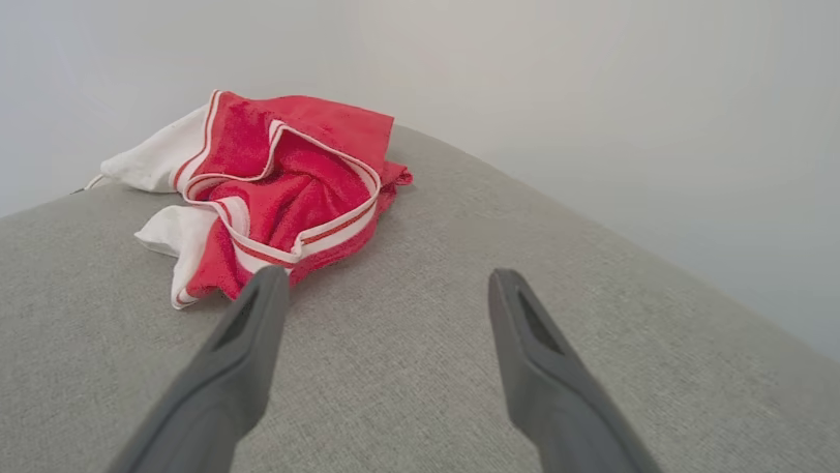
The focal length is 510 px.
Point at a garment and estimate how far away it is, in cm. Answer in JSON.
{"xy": [283, 177], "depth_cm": 34.8}
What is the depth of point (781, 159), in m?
0.436
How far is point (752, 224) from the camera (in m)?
0.469
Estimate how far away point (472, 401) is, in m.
0.246
